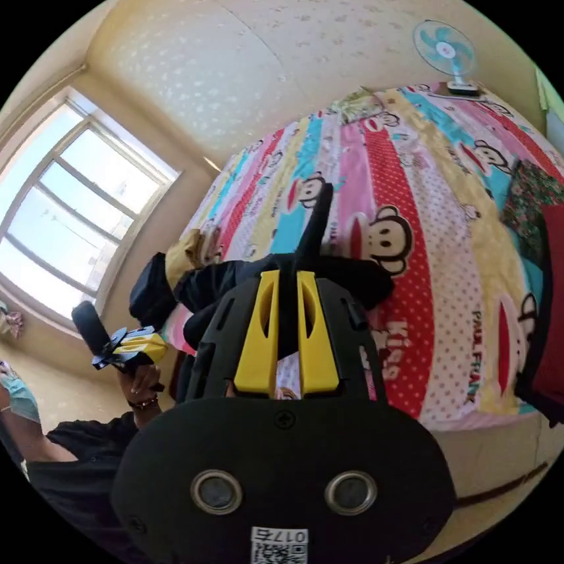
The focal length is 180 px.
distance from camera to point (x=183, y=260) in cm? Maybe 63.2 centimeters.
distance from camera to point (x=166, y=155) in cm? Maybe 130.1 centimeters.
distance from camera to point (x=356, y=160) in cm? Maybe 47.3 centimeters.
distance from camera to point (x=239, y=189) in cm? Maybe 90.0 centimeters.
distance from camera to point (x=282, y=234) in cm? Maybe 51.0 centimeters.
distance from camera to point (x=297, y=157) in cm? Maybe 69.2 centimeters.
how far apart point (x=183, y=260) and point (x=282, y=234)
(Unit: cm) 39.1 centimeters or so.
